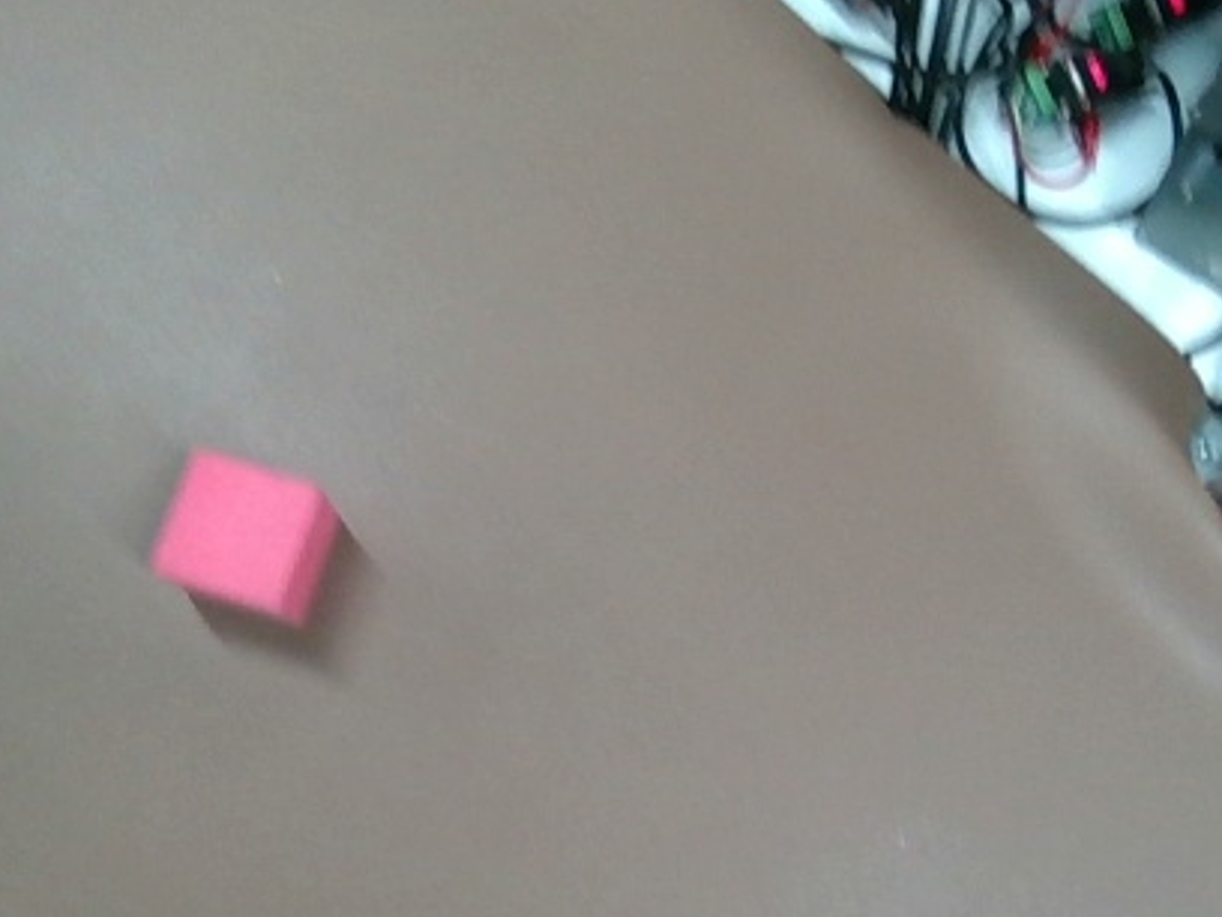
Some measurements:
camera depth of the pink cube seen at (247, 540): 51.4 centimetres.
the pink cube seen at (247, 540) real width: 7.0 centimetres.
